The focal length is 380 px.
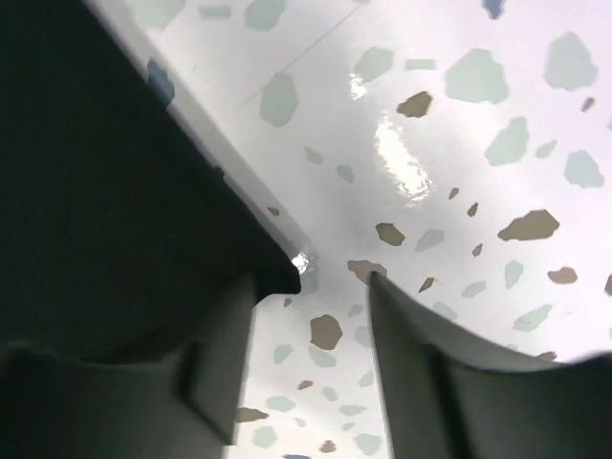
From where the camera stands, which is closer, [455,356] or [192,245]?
[455,356]

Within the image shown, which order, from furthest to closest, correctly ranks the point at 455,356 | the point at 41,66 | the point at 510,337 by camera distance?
the point at 510,337 → the point at 41,66 → the point at 455,356

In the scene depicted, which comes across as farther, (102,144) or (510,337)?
(510,337)

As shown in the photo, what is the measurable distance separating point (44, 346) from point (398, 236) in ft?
0.56

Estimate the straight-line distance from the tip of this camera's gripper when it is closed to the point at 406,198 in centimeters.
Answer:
5.1

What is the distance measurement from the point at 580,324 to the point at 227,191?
0.18 meters

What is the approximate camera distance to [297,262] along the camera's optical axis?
164 millimetres

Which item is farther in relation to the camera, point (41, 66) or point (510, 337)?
point (510, 337)

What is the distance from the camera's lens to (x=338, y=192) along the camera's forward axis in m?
0.15

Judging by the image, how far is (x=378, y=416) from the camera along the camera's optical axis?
20.7 centimetres

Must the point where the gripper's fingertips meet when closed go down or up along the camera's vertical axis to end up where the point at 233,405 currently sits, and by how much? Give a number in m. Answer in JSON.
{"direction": "down", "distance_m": 0.032}

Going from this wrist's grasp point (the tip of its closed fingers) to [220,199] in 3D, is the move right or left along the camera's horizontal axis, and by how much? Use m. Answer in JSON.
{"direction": "left", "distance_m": 0.035}

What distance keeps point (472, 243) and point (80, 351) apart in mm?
185

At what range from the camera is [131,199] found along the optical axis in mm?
144

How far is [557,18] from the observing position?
4.94 inches

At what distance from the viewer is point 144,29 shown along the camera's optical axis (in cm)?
12.5

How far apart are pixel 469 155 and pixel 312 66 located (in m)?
0.07

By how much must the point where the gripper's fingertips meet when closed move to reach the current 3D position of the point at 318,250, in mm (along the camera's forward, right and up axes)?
(12, 4, 12)

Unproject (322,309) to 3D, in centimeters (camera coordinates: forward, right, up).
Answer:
(17.5, 0.4, -3.4)

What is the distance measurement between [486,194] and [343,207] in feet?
0.19

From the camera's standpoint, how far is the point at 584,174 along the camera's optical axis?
149 mm

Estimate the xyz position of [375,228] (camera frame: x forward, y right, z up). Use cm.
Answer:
(15.8, 2.6, 0.3)

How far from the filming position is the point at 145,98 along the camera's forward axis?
13.2cm

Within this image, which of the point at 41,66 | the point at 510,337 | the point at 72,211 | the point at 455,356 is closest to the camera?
the point at 455,356

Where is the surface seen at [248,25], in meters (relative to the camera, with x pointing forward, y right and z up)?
(0.125, -0.022, 0.070)

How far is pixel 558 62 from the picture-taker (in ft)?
0.43
